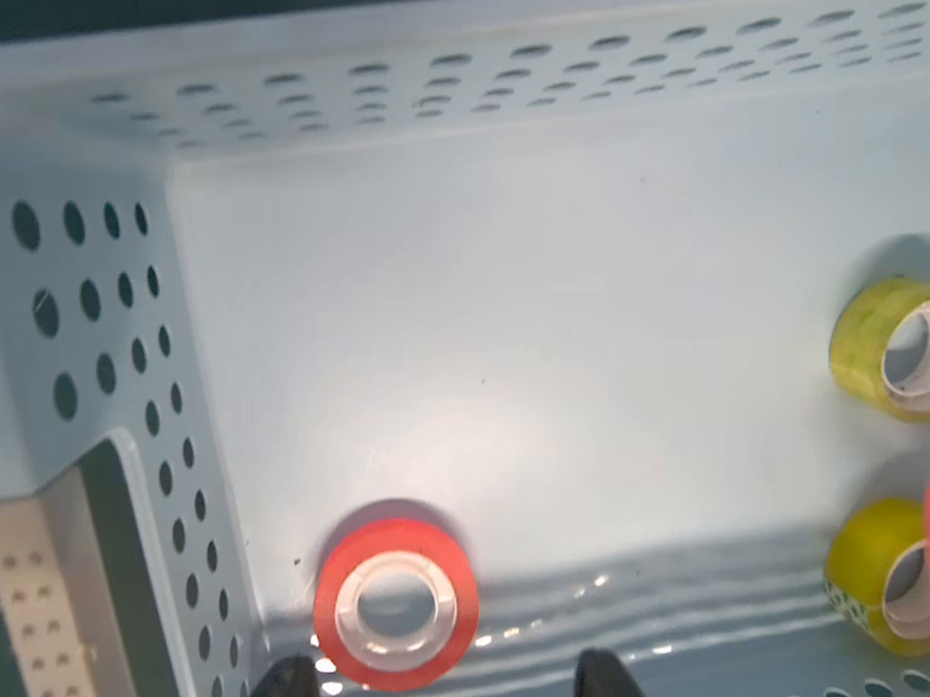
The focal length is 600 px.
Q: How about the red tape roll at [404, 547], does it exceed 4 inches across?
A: nope
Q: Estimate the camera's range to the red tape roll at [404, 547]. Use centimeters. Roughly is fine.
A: Roughly 19 centimeters from the viewpoint.
